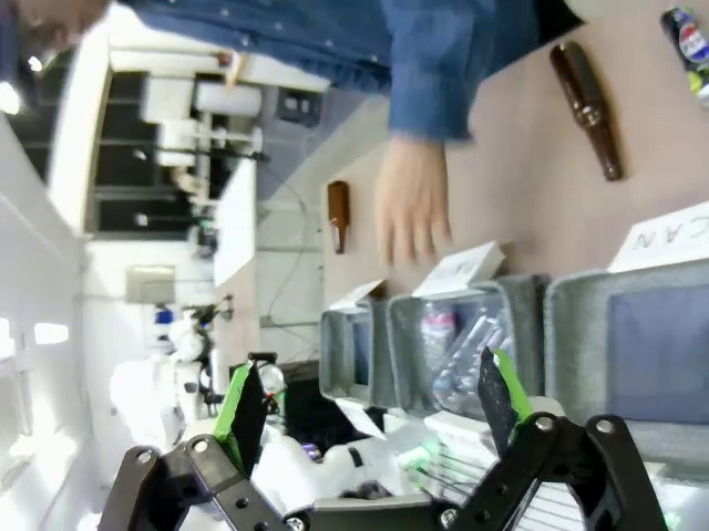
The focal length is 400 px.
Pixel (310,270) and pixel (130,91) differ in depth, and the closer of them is pixel (310,270).
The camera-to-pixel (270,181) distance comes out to 3.96 m.
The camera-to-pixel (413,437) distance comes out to 1.00 m.
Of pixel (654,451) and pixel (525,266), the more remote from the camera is pixel (525,266).
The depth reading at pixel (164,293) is 5.28 m.
